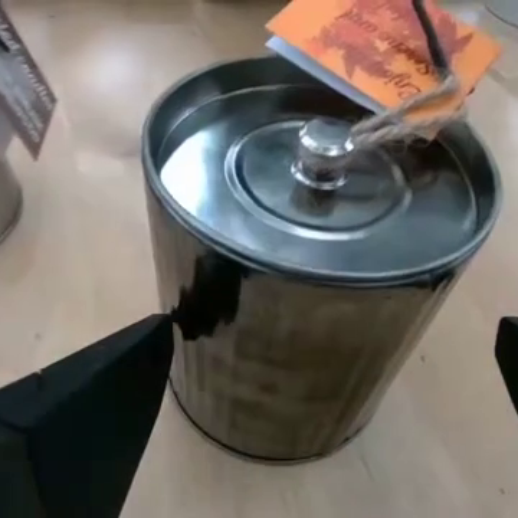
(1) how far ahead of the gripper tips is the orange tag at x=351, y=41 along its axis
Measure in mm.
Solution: 27 mm
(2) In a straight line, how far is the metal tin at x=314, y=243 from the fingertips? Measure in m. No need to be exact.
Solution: 0.04 m
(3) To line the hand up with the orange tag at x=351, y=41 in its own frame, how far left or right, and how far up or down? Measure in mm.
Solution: right by 2 mm, up by 65 mm
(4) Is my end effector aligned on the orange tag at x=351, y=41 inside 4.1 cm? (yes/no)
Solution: no
